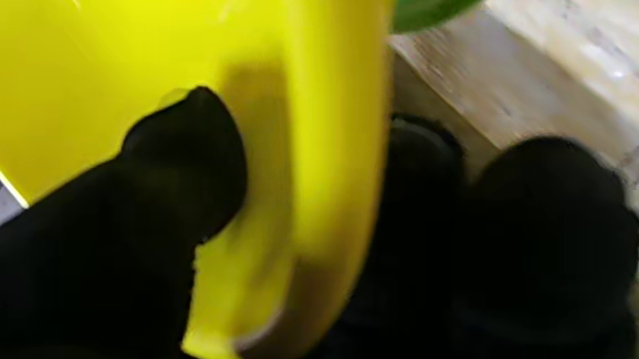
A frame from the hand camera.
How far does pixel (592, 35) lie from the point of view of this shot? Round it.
18 cm or so.
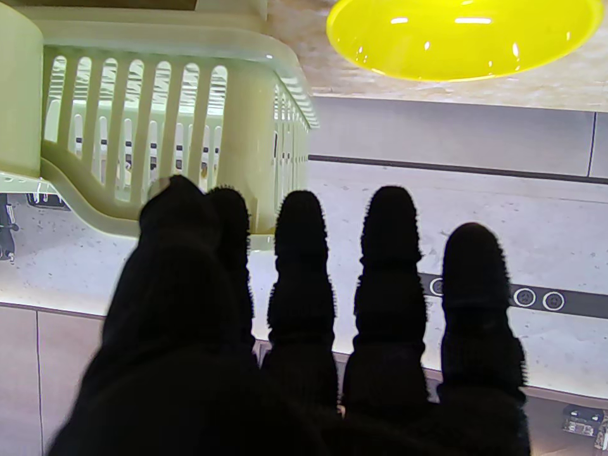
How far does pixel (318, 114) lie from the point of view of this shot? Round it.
54 cm or so.
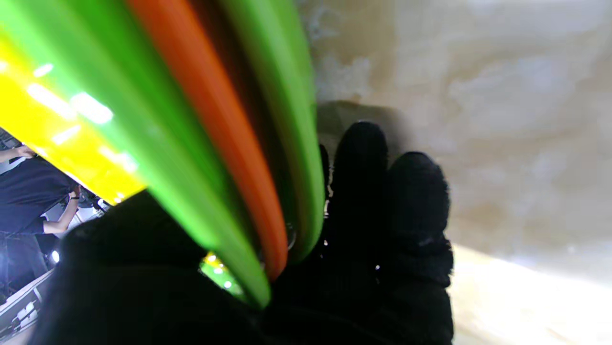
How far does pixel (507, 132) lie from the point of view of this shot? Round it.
7 cm or so.
